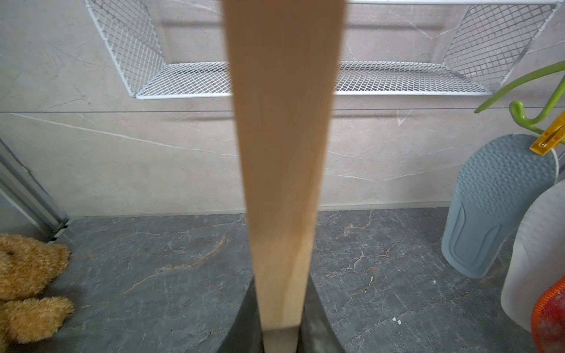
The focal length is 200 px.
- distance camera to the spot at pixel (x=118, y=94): 331 millimetres.
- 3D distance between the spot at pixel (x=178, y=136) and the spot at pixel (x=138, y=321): 286 millimetres.
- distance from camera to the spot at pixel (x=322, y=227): 432 millimetres.
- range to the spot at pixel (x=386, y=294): 331 millimetres.
